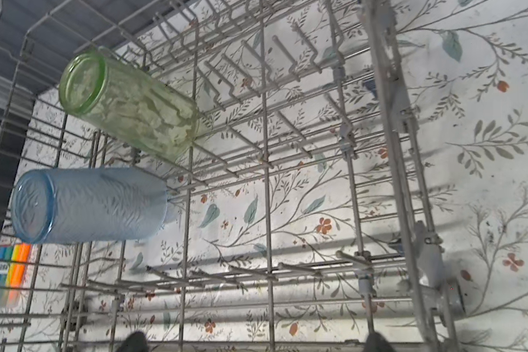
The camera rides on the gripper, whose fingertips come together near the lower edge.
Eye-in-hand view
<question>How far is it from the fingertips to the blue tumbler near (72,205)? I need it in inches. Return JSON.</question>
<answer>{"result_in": 12.1}</answer>
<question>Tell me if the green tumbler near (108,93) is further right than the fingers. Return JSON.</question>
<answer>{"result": false}</answer>
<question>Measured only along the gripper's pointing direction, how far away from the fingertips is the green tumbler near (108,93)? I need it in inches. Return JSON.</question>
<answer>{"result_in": 10.7}</answer>
